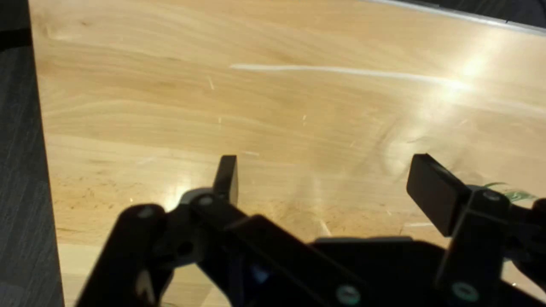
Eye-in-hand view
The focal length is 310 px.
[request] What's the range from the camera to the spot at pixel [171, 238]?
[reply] Somewhere near 10.0 centimetres.
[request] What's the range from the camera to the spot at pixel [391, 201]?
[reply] Somewhere near 32.2 centimetres.
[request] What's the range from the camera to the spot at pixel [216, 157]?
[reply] Somewhere near 31.0 centimetres.
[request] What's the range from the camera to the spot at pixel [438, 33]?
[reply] Somewhere near 28.2 centimetres.
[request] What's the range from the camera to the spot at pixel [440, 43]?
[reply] Somewhere near 28.5 centimetres.
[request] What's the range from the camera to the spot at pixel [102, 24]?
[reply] Somewhere near 27.1 centimetres.
